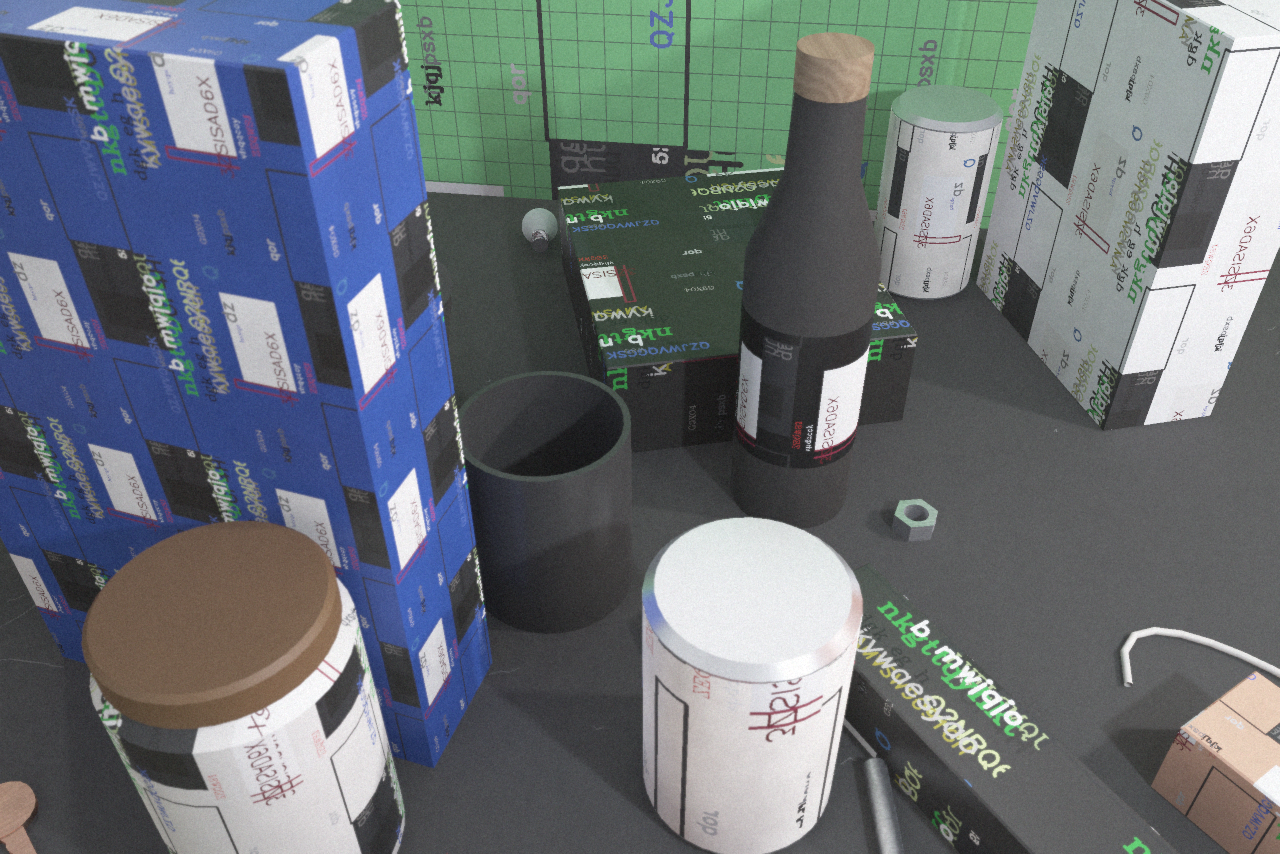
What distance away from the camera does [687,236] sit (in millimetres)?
657

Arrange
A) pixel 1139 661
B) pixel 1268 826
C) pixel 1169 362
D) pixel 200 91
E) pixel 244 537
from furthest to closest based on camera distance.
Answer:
pixel 1169 362
pixel 1139 661
pixel 1268 826
pixel 244 537
pixel 200 91

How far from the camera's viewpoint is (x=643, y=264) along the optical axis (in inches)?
24.84

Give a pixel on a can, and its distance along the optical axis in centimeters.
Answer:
(745,681), 33.8 centimeters

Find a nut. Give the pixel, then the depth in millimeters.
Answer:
[914,513], 544 millimeters

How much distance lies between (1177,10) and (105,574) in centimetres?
52.5

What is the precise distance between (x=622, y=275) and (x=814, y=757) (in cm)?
32.6

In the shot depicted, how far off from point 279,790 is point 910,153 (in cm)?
50.1

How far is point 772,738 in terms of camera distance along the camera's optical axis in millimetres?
356

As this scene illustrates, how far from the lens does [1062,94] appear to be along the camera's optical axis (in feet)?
1.956

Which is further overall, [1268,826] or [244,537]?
[1268,826]

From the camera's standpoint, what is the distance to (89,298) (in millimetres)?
330

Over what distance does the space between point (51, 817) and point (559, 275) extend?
17.34 inches

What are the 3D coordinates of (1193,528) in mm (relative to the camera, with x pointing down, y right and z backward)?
(51, 276, -541)

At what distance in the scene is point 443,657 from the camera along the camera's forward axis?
0.422 metres

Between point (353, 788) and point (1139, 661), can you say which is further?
point (1139, 661)

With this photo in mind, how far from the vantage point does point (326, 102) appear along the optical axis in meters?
0.276

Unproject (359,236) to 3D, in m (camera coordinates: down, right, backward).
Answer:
(-0.053, -0.078, -0.303)

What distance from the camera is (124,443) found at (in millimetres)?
369
